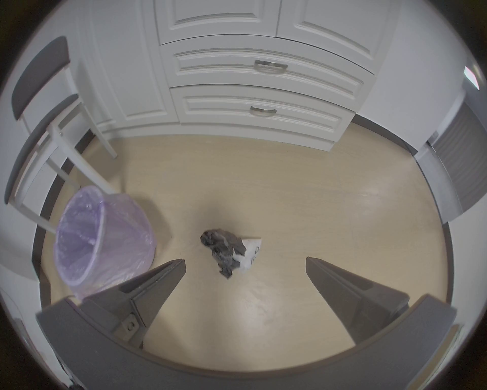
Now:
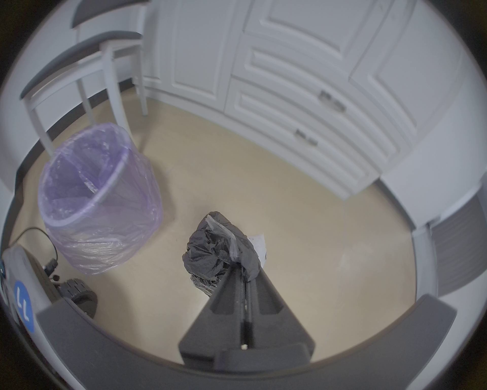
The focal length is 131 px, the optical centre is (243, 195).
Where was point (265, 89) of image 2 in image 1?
[204, 84]
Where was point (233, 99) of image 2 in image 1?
[182, 106]
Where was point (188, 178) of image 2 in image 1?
[171, 196]
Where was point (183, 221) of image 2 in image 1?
[180, 235]
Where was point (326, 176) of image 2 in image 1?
[300, 137]
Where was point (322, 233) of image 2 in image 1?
[316, 194]
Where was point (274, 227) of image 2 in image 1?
[263, 207]
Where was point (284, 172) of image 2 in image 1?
[257, 151]
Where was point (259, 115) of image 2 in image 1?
[210, 109]
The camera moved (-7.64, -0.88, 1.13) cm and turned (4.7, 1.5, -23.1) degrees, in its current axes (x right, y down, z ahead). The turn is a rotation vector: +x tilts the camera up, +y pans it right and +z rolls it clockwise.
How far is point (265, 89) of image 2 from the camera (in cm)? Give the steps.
Same point in image 1: (204, 84)
Lens distortion: too large to triangulate
Depth ≈ 42.5 cm
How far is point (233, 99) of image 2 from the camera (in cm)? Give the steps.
Same point in image 1: (182, 106)
Lens distortion: too large to triangulate
Depth ≈ 50.9 cm
